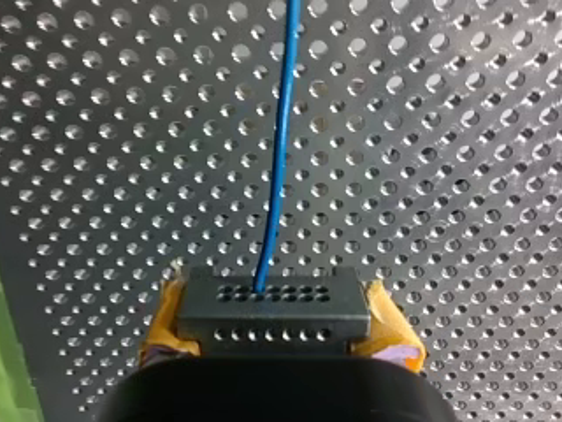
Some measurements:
From the camera's viewpoint, the farther of the spot at pixel (x=97, y=385) and the spot at pixel (x=455, y=250) is the spot at pixel (x=97, y=385).
The range from the camera to the spot at pixel (x=162, y=232) is thirty-three centimetres.
From the viewpoint of this photo, the spot at pixel (x=108, y=178) is thirty-two centimetres away.
The depth of the spot at pixel (x=230, y=257) is thirty-four centimetres.
The distance between the lens and the spot at pixel (x=234, y=259) is thirty-four centimetres.
